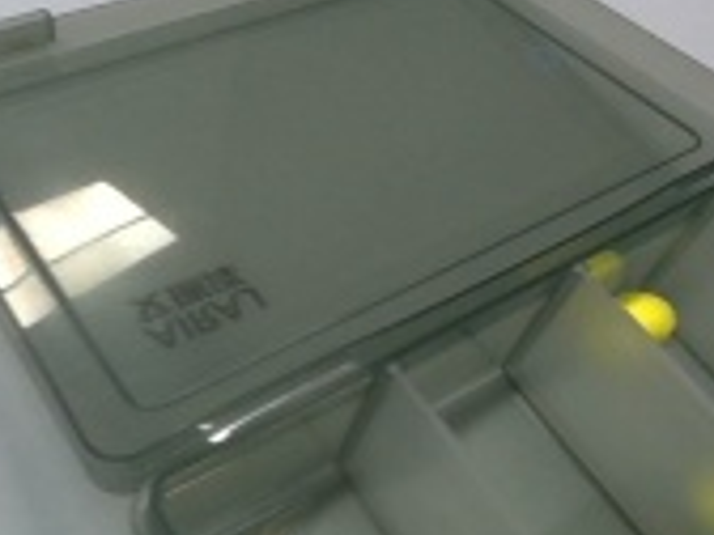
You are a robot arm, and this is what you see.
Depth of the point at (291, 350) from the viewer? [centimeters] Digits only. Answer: 21.0
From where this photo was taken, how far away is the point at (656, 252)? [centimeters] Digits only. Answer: 23.3
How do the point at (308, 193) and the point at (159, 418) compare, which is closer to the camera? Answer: point at (159, 418)
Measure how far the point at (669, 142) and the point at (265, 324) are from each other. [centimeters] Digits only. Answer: 14.2
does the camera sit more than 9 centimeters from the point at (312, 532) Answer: Yes.
